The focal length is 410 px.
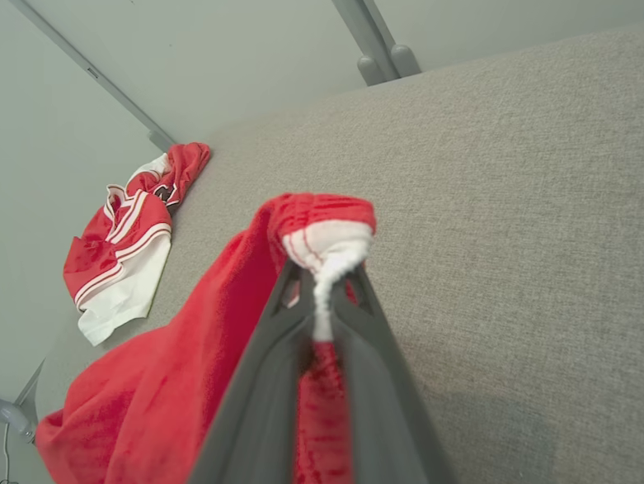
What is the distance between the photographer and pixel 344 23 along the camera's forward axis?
2.228 feet

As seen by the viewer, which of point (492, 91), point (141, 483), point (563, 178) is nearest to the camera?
point (141, 483)

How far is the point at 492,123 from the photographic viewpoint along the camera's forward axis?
0.892ft

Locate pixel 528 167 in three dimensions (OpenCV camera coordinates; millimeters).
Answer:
(117, -43, 233)

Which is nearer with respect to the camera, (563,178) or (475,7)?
(563,178)

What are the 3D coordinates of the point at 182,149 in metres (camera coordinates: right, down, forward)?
(-0.199, -0.131, 0.568)

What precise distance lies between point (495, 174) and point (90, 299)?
420 millimetres

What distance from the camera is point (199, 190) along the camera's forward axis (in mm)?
480

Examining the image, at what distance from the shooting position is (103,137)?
1174mm

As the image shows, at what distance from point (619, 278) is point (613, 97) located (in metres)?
0.121

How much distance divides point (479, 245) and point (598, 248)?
0.172 ft

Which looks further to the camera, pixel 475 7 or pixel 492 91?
pixel 475 7

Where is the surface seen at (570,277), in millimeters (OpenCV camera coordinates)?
(110, 15, 185)

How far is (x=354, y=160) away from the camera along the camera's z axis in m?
0.330

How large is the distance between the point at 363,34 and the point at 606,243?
2.008 feet

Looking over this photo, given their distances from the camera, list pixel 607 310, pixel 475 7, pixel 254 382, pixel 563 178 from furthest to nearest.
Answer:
pixel 475 7 > pixel 563 178 > pixel 607 310 > pixel 254 382

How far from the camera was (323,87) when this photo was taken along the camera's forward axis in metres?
0.831

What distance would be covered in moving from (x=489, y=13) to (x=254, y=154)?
40.3cm

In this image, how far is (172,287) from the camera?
1.254ft

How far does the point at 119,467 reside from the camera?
0.140m

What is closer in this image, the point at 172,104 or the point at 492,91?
the point at 492,91

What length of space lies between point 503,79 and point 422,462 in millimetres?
310

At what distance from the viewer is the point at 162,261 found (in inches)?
16.44
